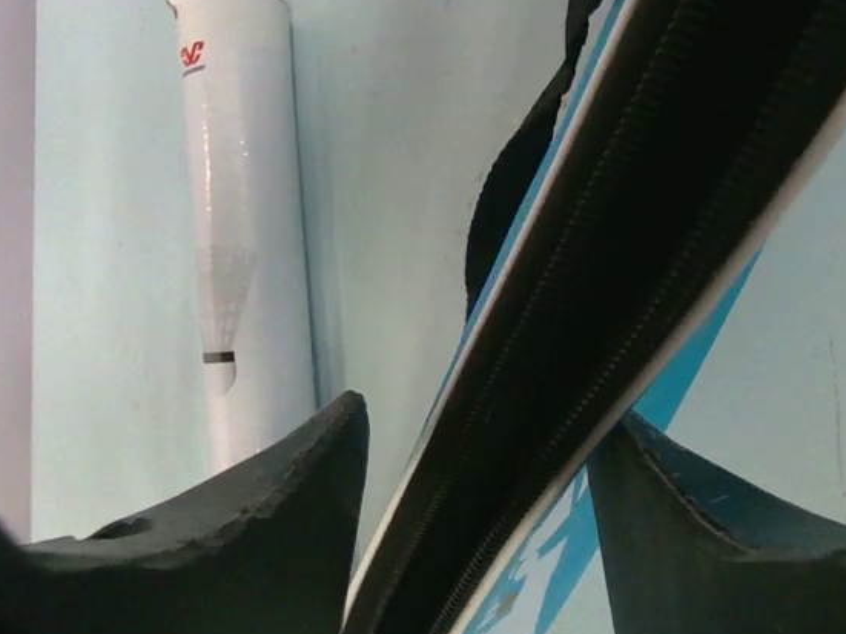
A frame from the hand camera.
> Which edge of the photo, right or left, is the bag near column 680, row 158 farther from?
left
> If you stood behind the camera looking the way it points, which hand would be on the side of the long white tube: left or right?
left
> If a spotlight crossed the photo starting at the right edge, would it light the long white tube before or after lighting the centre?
after
